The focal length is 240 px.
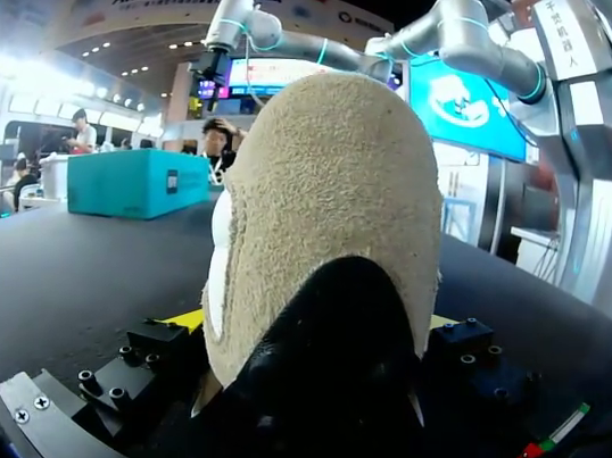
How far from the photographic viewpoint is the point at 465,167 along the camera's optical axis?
9.243 ft

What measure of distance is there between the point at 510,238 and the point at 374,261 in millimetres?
2290

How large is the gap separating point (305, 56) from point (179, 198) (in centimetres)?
56.6

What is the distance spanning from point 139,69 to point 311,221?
837.9 cm

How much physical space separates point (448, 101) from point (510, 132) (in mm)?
572

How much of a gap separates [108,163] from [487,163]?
2231mm

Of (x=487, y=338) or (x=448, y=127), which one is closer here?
(x=487, y=338)

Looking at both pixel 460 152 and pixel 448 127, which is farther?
pixel 460 152

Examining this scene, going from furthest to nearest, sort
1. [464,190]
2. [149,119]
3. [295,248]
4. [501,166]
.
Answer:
[149,119] > [464,190] > [501,166] > [295,248]

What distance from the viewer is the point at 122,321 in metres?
0.12

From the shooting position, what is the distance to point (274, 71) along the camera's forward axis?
6010mm

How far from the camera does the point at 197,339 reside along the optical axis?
0.07m

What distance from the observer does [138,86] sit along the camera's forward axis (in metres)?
4.95

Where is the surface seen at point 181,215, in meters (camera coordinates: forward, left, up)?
(0.476, 0.272, 0.028)

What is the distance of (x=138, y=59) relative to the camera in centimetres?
452.8

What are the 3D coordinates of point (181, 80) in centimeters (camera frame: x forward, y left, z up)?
(518.0, 356.9, 415.7)

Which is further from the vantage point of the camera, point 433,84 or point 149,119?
point 149,119

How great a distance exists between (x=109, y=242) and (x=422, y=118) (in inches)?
66.38

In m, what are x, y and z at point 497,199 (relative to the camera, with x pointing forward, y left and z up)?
(1.509, -1.574, 0.226)

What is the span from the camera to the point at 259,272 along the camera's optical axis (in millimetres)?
51

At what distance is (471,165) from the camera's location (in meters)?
2.65

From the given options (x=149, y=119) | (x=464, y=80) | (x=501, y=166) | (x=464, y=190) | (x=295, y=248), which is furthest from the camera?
(x=149, y=119)

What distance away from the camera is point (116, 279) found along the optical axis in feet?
0.56
